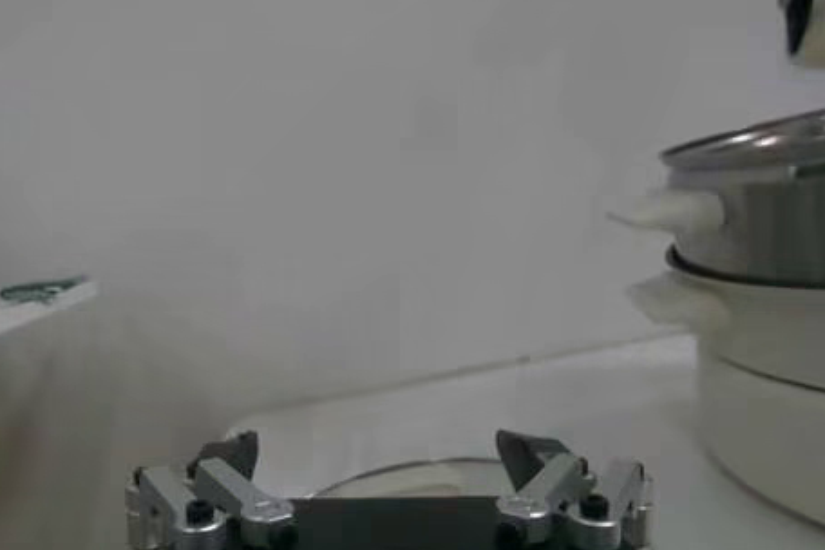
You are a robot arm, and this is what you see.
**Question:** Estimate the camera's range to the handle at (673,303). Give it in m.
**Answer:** 0.373 m.

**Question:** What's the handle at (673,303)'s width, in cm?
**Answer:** 2.7 cm.

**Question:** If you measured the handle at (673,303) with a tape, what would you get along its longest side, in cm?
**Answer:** 6.4 cm.

